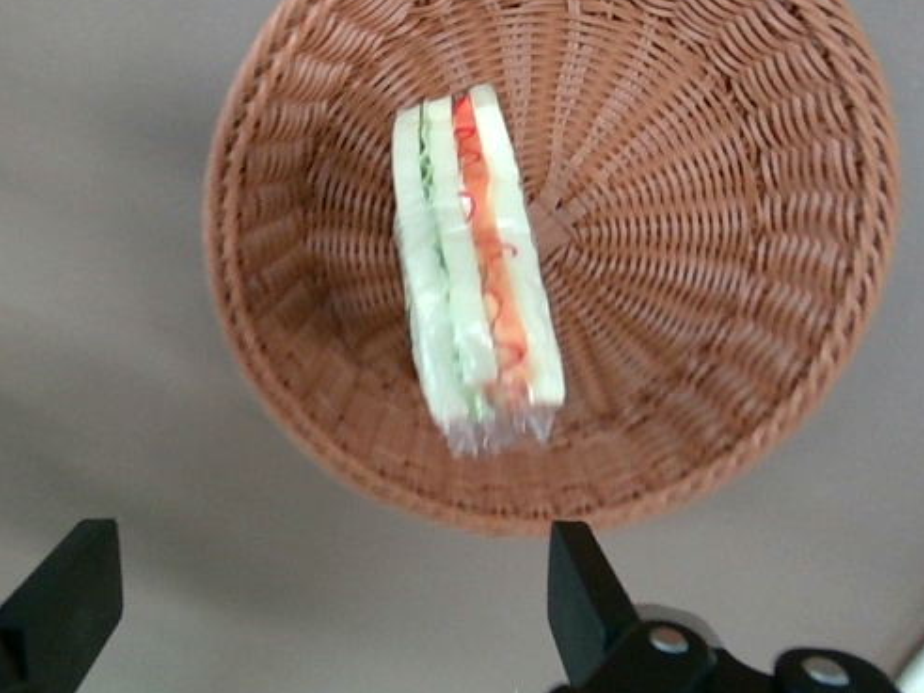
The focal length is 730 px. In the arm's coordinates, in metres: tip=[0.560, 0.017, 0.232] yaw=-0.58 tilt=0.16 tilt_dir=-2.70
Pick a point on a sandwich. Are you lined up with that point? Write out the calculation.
Sandwich: at (473, 275)
Where the gripper would land: (402, 278)
Offset right in the image ≈ 0.032 m
Offset up in the image ≈ 0.024 m
Image right, in the arm's axes = (cos(yaw), sin(yaw)) = (cos(-0.58), sin(-0.58)) = (0.836, -0.548)
Image up, in the arm's axes = (-sin(yaw), cos(yaw)) = (0.548, 0.836)
Move = offset right · image right + offset up · image up = 0.032 · (0.836, -0.548) + 0.024 · (0.548, 0.836) = (0.040, 0.003) m
Target = tip + move = (0.560, 0.017) + (0.040, 0.003) = (0.600, 0.020) m
Length of the move = √(0.040² + 0.003²) = 0.040 m
Lined up (within 0.02 m)? 0.040 ≥ 0.02, so no
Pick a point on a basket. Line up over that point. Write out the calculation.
Basket: at (766, 402)
Where the gripper would land: (402, 278)
Offset right in the image ≈ 0.171 m
Offset up in the image ≈ -0.051 m
Image right, in the arm's axes = (cos(yaw), sin(yaw)) = (cos(-0.58), sin(-0.58)) = (0.836, -0.548)
Image up, in the arm's axes = (-sin(yaw), cos(yaw)) = (0.548, 0.836)
Move = offset right · image right + offset up · image up = 0.171 · (0.836, -0.548) + (-0.051) · (0.548, 0.836) = (0.115, -0.136) m
Target = tip + move = (0.560, 0.017) + (0.115, -0.136) = (0.675, -0.119) m
Length of the move = √(0.115² + (-0.136)²) = 0.178 m
Lined up to begin with (within 0.02 m)? 0.178 ≥ 0.02, so no
